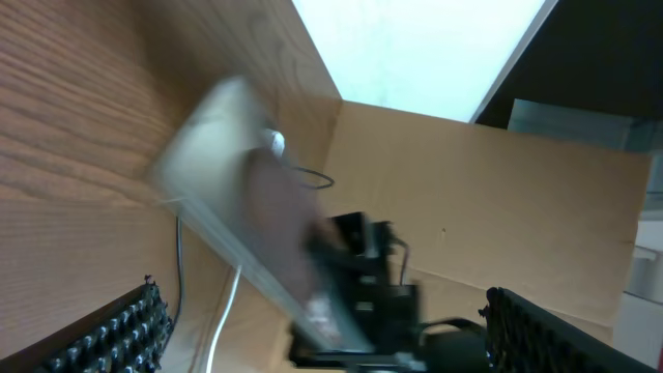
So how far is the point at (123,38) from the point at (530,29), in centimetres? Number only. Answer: 49.6
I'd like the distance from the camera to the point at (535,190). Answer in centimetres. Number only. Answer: 81.0
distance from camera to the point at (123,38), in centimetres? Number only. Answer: 28.0
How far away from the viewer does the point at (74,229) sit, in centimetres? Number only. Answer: 28.0
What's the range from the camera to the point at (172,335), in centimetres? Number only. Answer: 45.2
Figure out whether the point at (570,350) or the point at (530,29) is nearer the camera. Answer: point at (570,350)
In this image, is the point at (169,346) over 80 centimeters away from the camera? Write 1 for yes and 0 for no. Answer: 0
